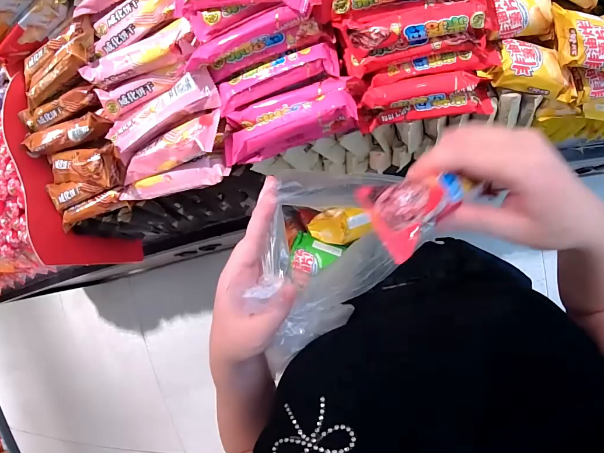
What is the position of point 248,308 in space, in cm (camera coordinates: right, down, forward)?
(-4.0, 5.9, 25.4)

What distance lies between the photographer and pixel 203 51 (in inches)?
10.92

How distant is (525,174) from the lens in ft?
0.52

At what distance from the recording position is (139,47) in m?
0.29

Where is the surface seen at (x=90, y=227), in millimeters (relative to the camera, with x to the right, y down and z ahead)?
(-289, -5, 429)

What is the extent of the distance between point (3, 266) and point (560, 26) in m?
0.92

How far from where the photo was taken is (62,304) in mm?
1779

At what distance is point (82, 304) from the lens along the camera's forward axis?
1.74m

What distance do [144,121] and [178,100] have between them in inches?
1.75

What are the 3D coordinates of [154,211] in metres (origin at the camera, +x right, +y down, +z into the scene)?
(-0.191, -0.023, 0.437)

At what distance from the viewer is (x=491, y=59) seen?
0.27m

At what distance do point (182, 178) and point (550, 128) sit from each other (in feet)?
1.44

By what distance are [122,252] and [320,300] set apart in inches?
15.04

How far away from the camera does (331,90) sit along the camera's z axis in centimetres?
30.4

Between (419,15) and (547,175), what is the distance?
17.9 cm

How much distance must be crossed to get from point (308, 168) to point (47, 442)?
257.9 centimetres

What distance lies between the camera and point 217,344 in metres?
0.28

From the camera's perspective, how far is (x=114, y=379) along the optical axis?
1.64 meters
